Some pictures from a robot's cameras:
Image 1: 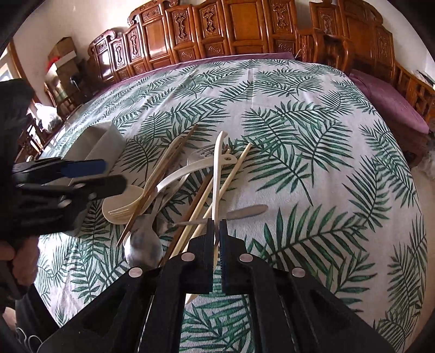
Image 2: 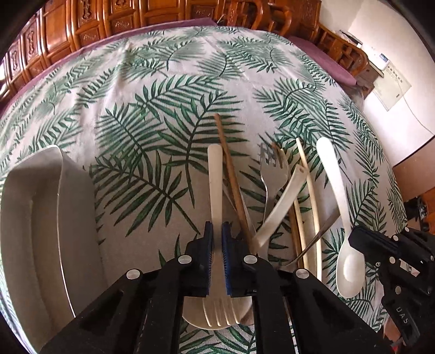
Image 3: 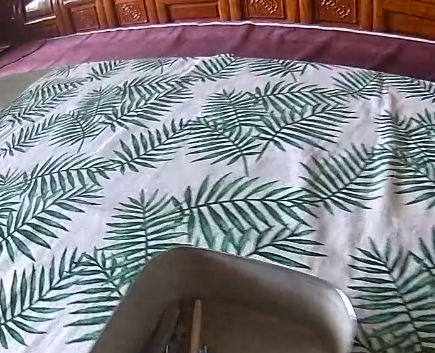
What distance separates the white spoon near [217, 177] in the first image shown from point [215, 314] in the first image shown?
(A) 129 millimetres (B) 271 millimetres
A
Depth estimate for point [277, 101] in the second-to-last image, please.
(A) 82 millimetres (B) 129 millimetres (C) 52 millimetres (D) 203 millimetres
D
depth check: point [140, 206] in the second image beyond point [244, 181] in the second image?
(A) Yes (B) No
B
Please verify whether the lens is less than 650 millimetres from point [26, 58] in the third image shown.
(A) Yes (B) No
B
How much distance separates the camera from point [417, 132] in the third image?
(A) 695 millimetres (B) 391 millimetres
B
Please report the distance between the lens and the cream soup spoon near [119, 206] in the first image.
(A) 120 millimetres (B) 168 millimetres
B
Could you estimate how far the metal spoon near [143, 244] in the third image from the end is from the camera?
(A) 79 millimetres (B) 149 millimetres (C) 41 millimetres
B
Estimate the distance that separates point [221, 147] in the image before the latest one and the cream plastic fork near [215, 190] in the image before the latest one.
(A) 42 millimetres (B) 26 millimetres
A
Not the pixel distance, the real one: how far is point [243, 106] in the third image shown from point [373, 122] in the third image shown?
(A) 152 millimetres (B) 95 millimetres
A
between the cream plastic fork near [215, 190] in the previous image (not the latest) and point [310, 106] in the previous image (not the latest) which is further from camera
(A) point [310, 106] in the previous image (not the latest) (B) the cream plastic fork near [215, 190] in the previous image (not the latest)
A
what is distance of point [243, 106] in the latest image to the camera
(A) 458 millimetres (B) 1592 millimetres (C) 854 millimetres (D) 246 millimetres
A
